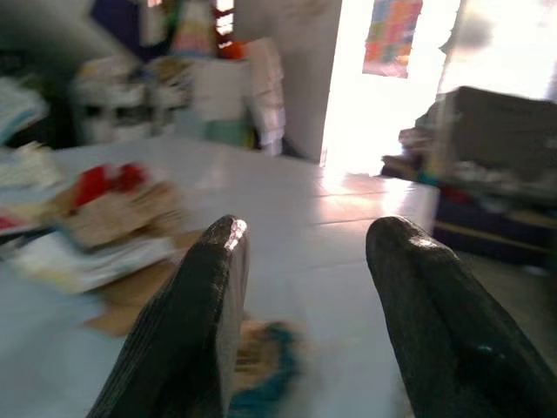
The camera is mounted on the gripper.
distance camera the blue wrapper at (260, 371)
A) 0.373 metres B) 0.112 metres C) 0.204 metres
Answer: C
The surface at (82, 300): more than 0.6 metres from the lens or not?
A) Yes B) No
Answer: B
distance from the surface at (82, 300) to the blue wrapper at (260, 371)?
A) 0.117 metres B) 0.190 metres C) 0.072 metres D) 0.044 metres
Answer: B
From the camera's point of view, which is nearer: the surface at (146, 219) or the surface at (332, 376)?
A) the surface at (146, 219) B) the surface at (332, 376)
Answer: B
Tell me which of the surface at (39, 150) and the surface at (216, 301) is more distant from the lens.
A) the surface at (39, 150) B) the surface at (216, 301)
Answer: A
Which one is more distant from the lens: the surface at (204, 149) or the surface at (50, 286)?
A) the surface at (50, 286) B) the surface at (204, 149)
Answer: B
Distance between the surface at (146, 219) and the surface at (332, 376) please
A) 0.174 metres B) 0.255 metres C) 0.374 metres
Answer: B
